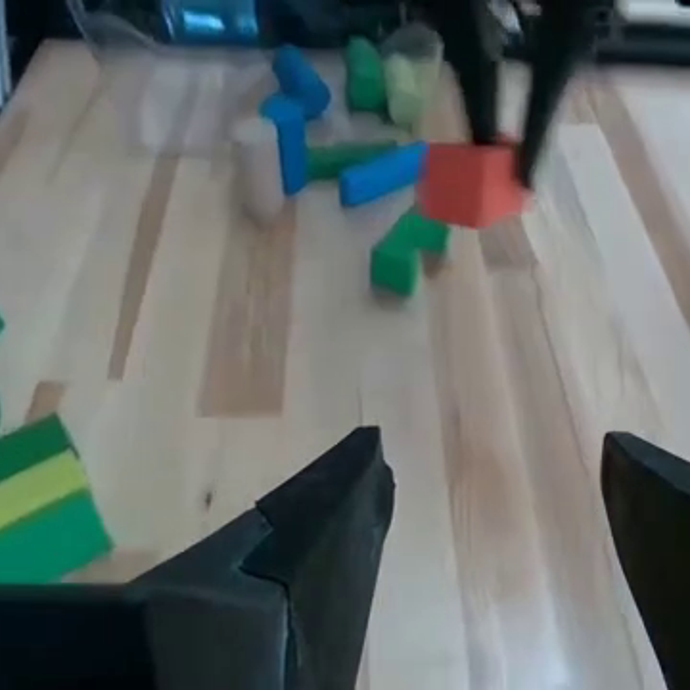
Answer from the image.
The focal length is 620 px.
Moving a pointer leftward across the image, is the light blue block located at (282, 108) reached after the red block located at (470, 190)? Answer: Yes
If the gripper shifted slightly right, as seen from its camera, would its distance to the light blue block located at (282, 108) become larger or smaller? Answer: Larger
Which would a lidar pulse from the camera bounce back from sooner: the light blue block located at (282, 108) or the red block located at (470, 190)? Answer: The red block
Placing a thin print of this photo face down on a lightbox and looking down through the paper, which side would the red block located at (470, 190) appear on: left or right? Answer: Left
